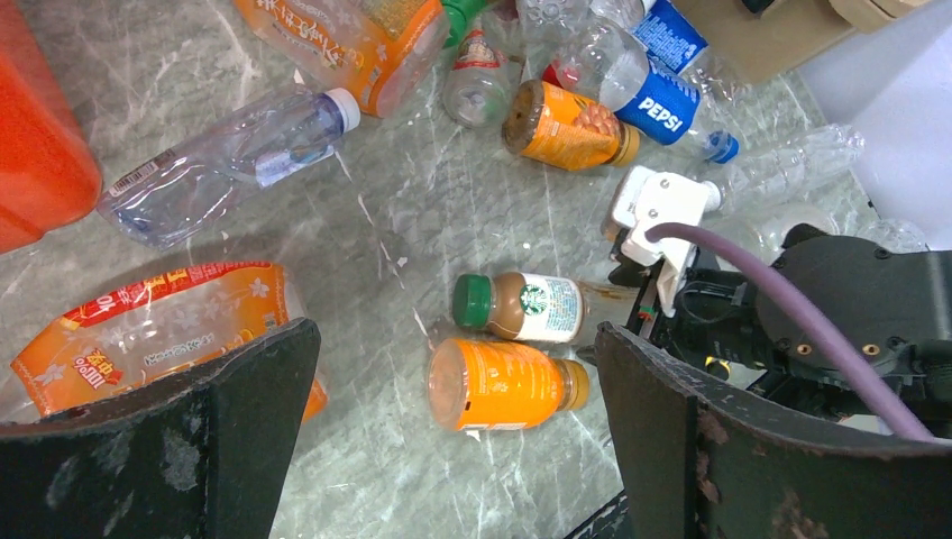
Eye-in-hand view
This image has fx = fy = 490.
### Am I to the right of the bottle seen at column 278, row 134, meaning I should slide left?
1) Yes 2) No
1

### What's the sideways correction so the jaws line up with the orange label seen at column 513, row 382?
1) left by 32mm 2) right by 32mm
2

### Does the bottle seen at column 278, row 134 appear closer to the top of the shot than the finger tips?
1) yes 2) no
1

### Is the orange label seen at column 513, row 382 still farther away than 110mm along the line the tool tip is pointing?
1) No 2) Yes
1

